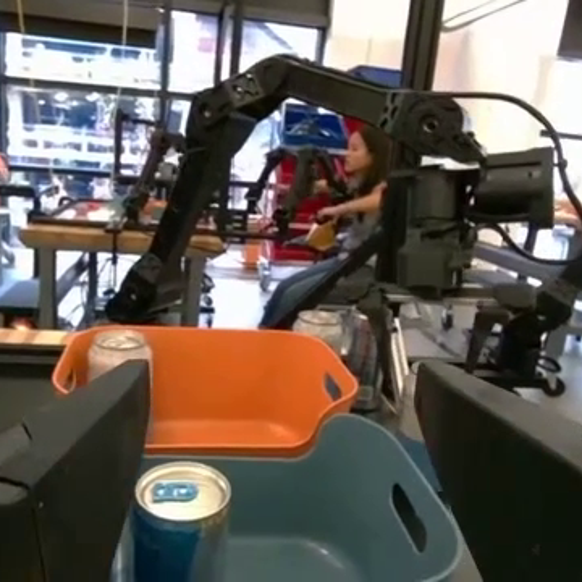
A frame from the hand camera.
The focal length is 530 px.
[request] From the wrist cam's point of view, where is the can seen at [183, 492] relative to the gripper's aim, horizontally and vertically (inches)? Round it.
[reply] left: 2 in, down: 6 in
[request] How much approach distance remains between the fingertips and the can seen at [183, 492] (inches)? Round it.
[reply] 5 in
